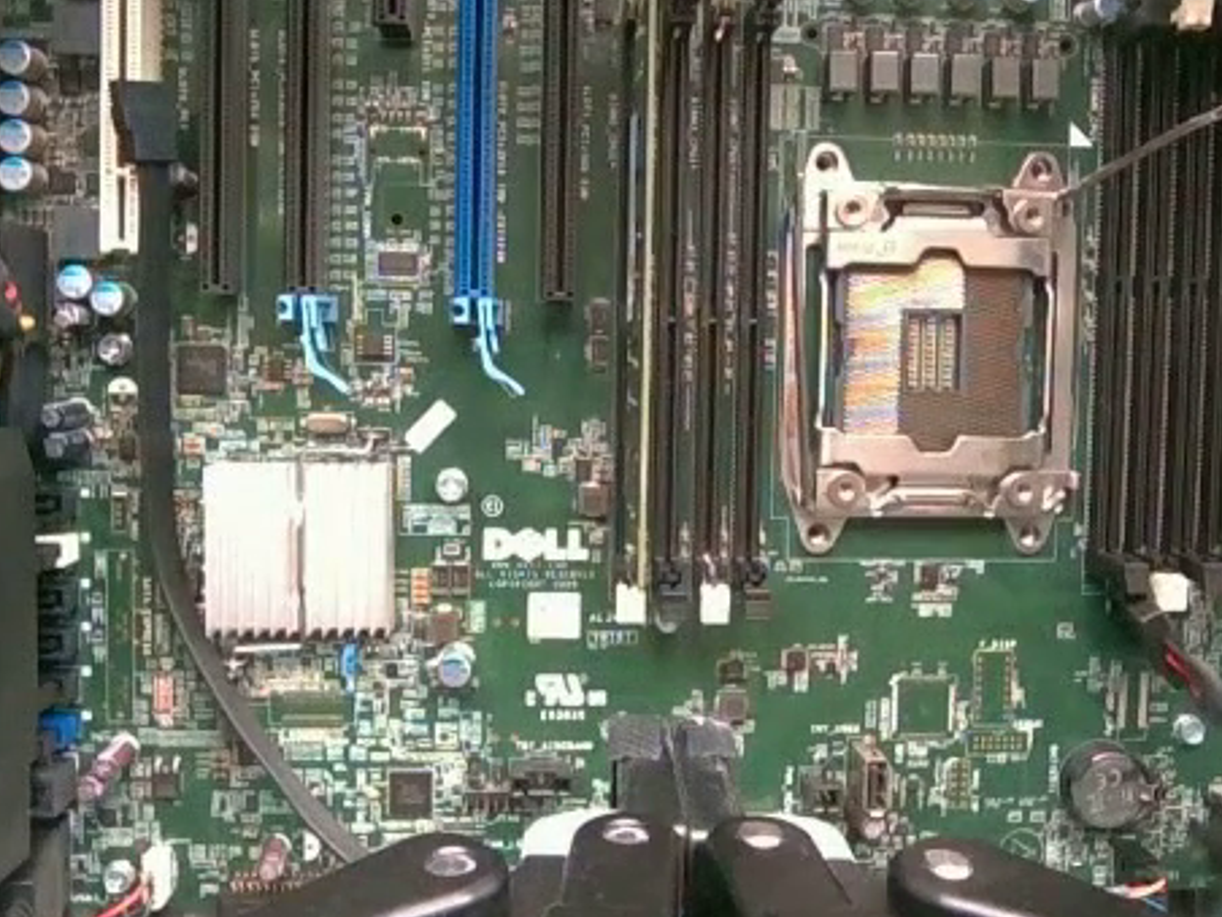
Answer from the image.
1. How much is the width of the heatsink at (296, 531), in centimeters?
~4.4 centimeters
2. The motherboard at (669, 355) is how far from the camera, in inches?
~10.4 inches
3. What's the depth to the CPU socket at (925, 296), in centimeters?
~26.9 centimeters
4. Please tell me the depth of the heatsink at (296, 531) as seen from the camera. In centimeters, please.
~25.6 centimeters
